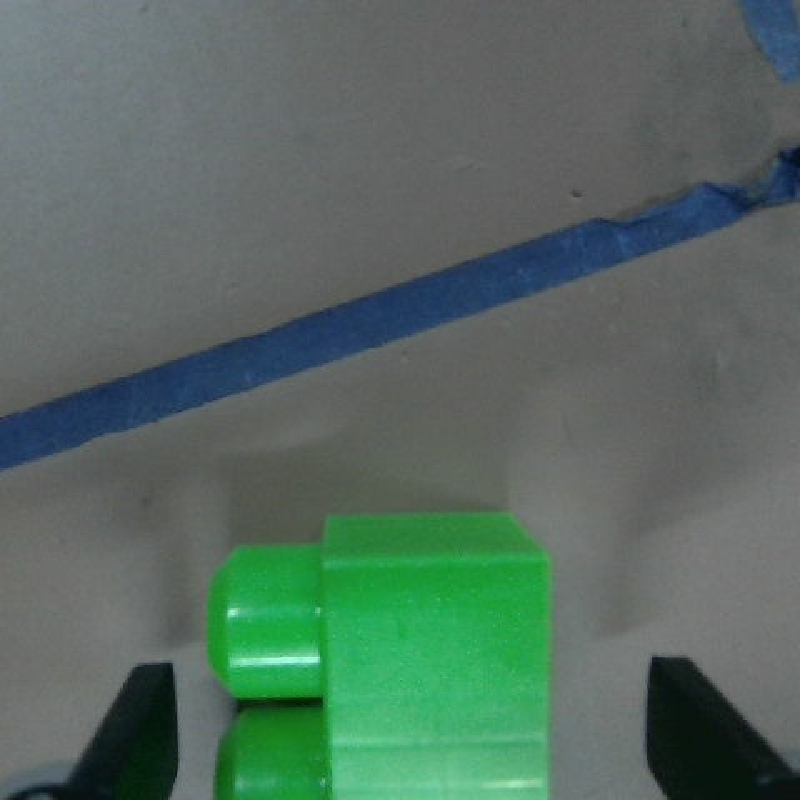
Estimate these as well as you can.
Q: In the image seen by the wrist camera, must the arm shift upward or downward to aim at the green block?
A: Up
